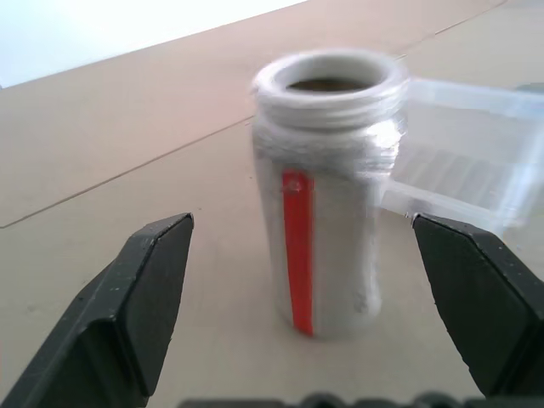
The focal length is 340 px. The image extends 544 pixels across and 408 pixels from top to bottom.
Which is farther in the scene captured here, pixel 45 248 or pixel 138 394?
pixel 45 248

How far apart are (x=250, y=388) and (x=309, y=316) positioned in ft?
0.117

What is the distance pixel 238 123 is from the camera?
1.026 ft

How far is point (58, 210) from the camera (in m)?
0.237

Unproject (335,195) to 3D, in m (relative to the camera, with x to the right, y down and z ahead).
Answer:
(0.019, -0.003, 0.102)

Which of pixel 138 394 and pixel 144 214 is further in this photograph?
pixel 144 214

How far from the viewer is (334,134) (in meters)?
0.094

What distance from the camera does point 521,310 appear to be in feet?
0.198

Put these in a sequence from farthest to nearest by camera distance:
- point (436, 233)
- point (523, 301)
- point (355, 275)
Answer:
point (355, 275) > point (436, 233) > point (523, 301)

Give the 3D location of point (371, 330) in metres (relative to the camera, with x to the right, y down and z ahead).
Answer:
(0.042, 0.052, 0.140)

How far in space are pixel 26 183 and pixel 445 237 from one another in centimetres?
30.8

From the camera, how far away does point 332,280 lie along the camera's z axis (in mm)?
126

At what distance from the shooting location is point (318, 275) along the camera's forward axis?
12.5cm

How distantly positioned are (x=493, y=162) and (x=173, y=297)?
23.2 centimetres

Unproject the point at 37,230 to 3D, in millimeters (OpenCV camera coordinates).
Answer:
(-157, 17, 222)

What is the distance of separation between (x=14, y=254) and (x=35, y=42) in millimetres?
417

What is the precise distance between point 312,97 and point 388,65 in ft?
0.070

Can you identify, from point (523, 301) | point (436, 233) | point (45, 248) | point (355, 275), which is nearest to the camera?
point (523, 301)

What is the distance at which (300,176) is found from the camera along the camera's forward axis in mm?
100

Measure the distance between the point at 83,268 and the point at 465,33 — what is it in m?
0.523

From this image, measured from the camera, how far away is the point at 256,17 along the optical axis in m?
0.665

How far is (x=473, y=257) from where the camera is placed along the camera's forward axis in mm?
74

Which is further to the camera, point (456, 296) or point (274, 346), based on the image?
point (274, 346)
